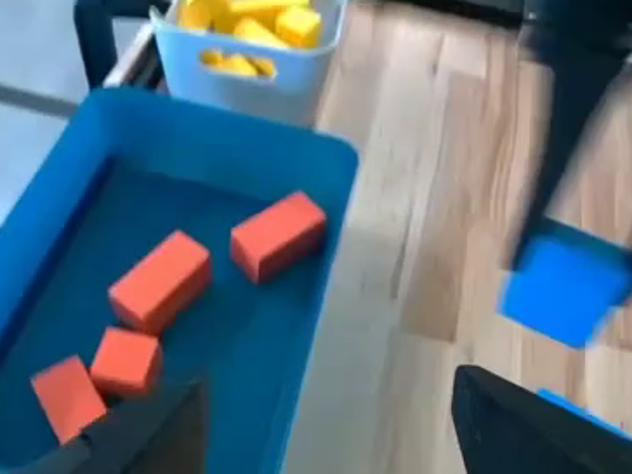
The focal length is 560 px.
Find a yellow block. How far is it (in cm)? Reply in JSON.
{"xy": [299, 21], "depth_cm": 48.1}
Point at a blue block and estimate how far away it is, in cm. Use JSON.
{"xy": [573, 280], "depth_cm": 19.9}
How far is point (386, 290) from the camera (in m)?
0.39
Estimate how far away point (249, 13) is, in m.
0.49
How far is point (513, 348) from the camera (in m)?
0.37
